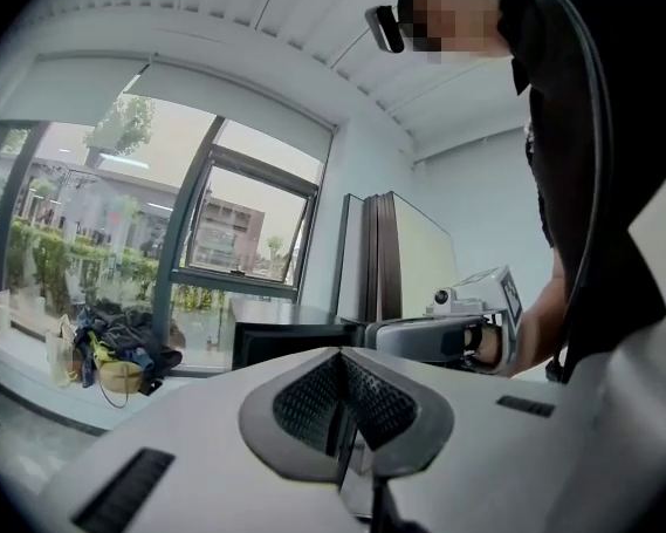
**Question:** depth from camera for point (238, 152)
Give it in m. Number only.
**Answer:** 1.05

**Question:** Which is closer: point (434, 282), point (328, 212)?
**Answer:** point (434, 282)

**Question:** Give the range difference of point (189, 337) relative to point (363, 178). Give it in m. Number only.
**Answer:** -0.36

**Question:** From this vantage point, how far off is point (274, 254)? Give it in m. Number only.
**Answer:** 1.34

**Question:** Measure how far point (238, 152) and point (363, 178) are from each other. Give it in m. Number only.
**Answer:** 0.97

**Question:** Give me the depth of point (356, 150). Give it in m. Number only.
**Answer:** 1.30

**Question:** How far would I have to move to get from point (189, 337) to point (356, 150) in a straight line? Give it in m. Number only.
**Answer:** 1.88

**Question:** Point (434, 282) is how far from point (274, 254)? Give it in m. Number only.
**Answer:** 1.18

